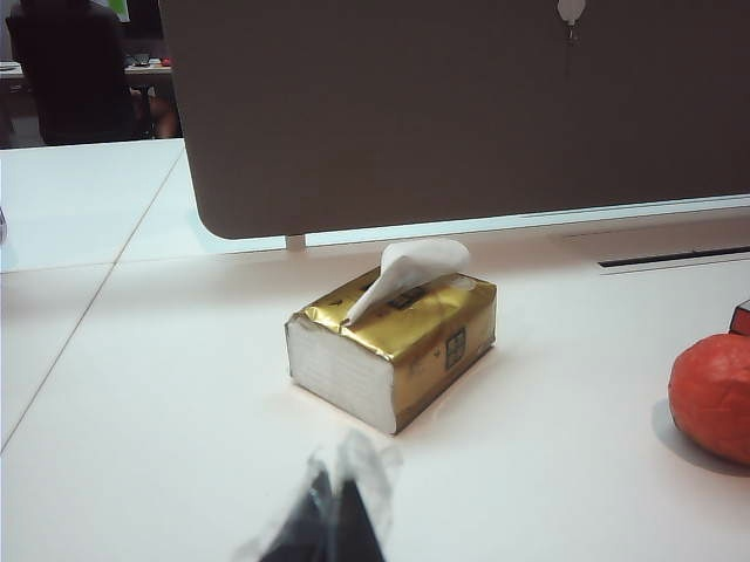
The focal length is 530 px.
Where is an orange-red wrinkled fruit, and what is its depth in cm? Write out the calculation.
Pixel: (709, 381)
Opposite edges: (709, 337), (709, 450)
Span in pixels = 450 − 337 = 113 px
True span ≈ 6.5 cm
Distance = focal length × true span / span in pixels = 530 × 6.5 / 113 = 30.5 cm
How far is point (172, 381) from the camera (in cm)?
40.4
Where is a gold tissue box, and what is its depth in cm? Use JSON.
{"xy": [381, 368], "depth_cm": 32.8}
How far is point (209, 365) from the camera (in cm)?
42.1
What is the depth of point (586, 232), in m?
0.66
